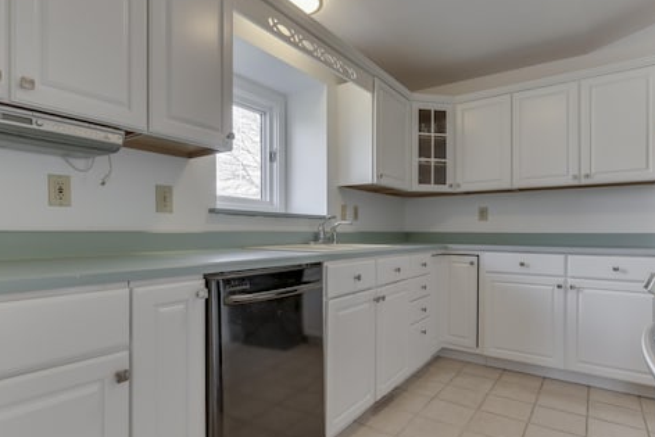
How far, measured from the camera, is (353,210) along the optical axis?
9.68 feet

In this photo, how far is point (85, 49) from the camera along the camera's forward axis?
1.20 meters

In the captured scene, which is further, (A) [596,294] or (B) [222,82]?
(A) [596,294]

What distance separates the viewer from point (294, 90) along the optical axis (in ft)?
8.83

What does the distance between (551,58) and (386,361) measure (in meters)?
2.60

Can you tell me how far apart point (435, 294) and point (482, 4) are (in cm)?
184

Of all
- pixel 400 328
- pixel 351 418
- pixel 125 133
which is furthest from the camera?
pixel 400 328

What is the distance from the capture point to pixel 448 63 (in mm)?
3075

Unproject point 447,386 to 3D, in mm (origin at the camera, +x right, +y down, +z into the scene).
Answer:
(749, 1045, 2374)

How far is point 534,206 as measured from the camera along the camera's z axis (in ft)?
9.87

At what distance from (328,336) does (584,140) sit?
222 cm

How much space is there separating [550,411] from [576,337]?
558 millimetres

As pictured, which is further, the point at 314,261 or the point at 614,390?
the point at 614,390

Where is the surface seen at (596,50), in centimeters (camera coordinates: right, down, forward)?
(197, -123, 284)

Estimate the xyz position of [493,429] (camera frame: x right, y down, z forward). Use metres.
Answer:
(0.81, 1.03, 1.84)

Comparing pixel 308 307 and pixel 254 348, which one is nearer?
pixel 254 348

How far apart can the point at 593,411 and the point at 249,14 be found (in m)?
2.63

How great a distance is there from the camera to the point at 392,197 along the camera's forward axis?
3479mm

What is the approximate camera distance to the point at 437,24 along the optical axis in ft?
8.34

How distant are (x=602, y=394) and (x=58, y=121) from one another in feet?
9.75

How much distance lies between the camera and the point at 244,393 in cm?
124

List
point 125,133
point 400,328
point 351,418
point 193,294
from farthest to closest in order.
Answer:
1. point 400,328
2. point 351,418
3. point 125,133
4. point 193,294

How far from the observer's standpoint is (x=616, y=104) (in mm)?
2473
